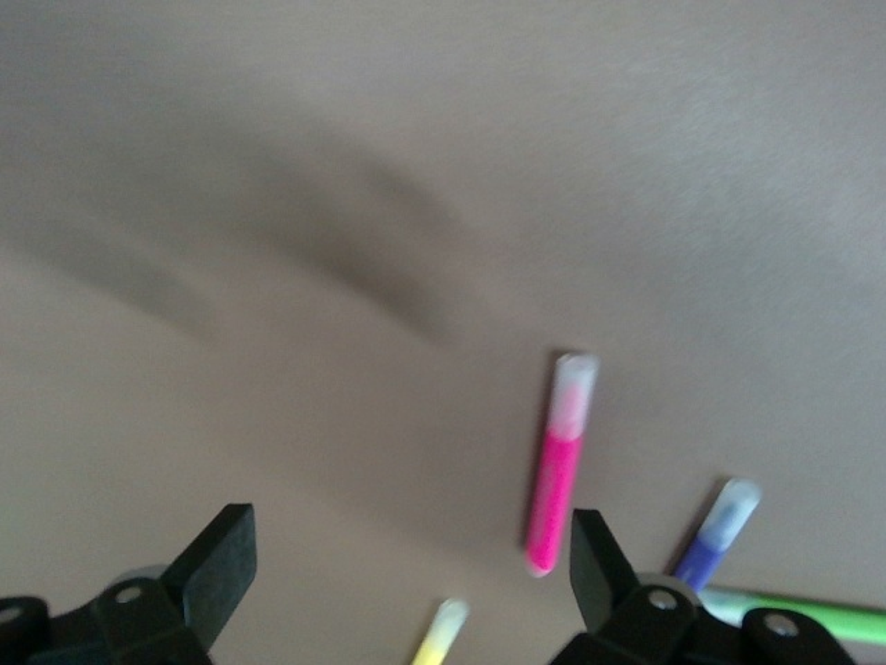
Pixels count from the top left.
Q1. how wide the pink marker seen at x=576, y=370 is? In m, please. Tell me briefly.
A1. Side to side, the width of the pink marker seen at x=576, y=370 is about 0.016 meters.

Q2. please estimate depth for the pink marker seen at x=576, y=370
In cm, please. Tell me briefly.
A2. The pink marker seen at x=576, y=370 has a depth from the camera of 22.1 centimeters.

